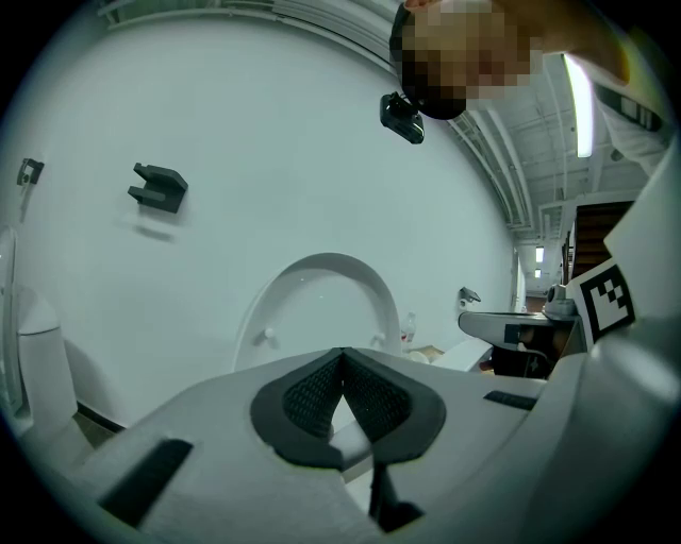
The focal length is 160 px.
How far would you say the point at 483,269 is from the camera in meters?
1.282

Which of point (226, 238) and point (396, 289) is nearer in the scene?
point (226, 238)

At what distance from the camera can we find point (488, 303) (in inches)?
54.87

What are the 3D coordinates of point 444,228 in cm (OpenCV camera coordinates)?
(67.4, -26.2, 91.8)

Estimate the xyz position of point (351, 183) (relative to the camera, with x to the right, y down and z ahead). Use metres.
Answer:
(0.049, -0.354, 0.613)

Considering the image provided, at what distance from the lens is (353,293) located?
351mm

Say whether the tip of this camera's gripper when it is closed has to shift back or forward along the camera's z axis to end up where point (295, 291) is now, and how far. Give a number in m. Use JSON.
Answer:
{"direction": "forward", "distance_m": 0.171}

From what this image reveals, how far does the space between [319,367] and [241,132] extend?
727mm

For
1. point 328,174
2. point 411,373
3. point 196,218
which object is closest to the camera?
point 411,373

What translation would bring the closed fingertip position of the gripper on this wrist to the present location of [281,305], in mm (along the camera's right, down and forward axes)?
(-107, 8, 153)

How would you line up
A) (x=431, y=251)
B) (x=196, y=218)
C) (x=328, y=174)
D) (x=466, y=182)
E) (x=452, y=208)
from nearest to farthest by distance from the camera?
(x=196, y=218), (x=328, y=174), (x=431, y=251), (x=452, y=208), (x=466, y=182)

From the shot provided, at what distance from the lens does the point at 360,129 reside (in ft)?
2.104

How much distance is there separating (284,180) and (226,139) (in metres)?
0.268

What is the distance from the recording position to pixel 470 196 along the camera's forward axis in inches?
47.30

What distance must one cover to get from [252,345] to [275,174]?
0.521m

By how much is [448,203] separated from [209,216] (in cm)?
132.9

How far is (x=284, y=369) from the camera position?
75mm

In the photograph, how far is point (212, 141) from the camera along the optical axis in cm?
37.6

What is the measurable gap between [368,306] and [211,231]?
49.5cm

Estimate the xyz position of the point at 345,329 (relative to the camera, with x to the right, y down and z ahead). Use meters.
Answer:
(0.012, 0.127, 0.327)

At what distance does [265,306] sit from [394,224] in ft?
2.155

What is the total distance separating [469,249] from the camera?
1.110m

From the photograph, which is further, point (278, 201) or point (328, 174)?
point (328, 174)

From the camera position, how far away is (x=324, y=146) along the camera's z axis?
0.560 m

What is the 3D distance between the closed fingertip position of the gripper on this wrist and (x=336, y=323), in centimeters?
21.7

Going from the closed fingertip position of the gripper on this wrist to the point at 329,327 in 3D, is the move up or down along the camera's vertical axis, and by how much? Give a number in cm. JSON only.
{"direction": "down", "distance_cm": 6.2}

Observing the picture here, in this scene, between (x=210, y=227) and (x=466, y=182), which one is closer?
(x=210, y=227)
